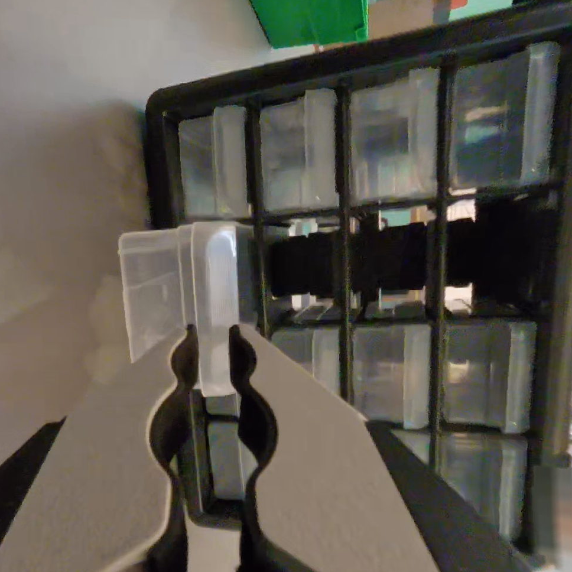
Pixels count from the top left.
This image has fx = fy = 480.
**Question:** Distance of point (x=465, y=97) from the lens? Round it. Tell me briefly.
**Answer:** Around 10 inches.

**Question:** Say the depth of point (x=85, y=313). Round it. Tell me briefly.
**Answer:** Roughly 8 inches from the viewpoint.

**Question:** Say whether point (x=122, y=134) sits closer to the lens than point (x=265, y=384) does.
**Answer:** No.

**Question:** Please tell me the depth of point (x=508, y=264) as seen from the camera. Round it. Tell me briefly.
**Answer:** About 11 inches.

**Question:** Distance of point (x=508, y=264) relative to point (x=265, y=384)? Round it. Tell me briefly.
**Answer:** 8 inches

